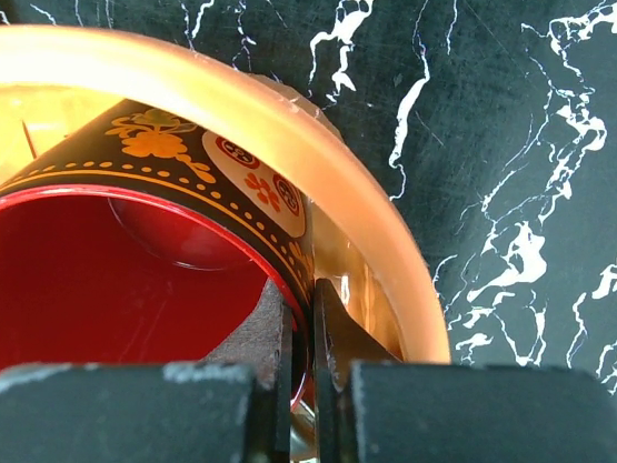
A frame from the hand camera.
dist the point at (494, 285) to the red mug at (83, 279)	0.223m.
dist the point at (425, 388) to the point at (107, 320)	0.159m.
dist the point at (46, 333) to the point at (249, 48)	0.163m.
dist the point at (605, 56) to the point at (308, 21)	0.147m.
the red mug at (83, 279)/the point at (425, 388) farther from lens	The red mug at (83, 279).
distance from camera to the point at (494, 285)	0.265m.
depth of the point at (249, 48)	0.225m.
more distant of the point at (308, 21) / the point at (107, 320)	The point at (308, 21).
